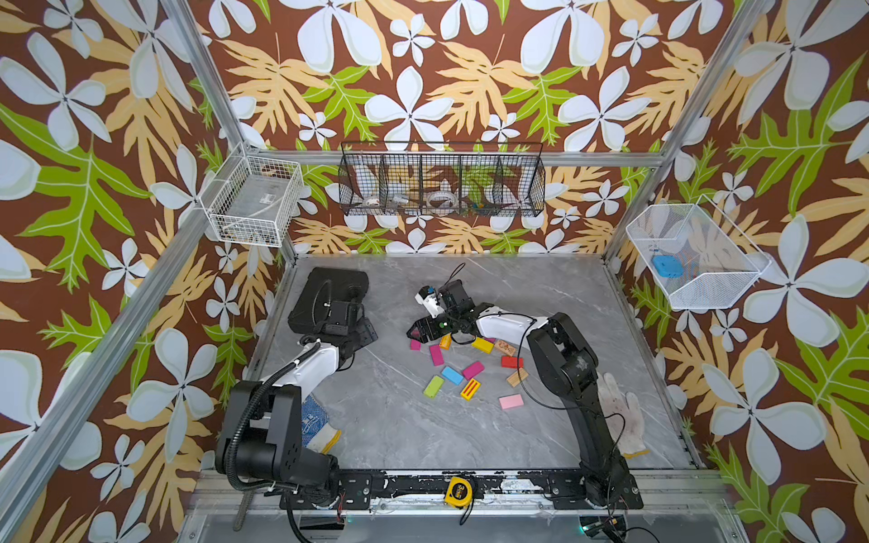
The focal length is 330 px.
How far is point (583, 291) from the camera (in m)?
1.133
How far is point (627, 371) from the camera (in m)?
0.956
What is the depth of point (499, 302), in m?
1.118
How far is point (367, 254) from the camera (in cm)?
128.1
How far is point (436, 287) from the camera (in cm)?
114.3
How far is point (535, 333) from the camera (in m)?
0.598
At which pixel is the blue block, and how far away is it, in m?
(455, 377), 0.922 m
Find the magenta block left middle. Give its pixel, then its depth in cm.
(436, 352), 98.2 cm
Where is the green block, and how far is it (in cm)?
(431, 390), 90.2 cm
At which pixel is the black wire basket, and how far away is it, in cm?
(404, 179), 99.0 cm
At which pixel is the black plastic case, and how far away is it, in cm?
(322, 286), 106.2 cm
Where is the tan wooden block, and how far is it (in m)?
(513, 379), 0.921 m
